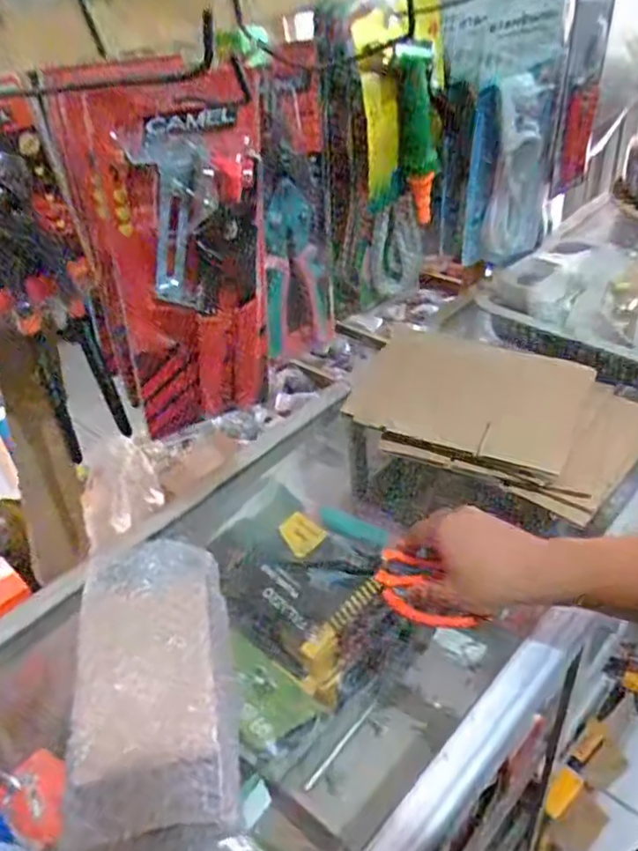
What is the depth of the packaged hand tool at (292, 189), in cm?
62.2
